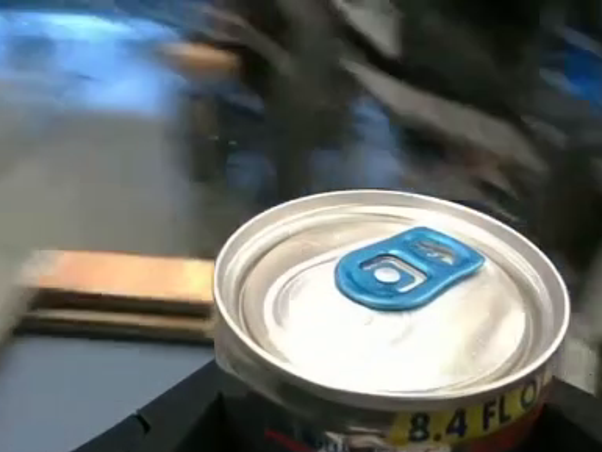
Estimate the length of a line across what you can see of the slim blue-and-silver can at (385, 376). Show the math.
Actual span ≈ 5.3 cm
Opposite edges: (233, 376), (552, 376)
Apparent span = 552 - 233 = 319 px
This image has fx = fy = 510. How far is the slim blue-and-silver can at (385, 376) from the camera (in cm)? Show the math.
Depth = focal length · actual span / apparent span = 510 · 5.3 / 319 = 8.5 cm
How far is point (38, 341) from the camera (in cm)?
75.6
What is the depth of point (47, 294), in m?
0.852
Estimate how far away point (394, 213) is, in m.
0.111
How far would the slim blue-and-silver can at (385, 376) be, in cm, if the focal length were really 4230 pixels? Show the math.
Depth = focal length · actual span / apparent span = 4230 · 5.3 / 319 = 70.3 cm
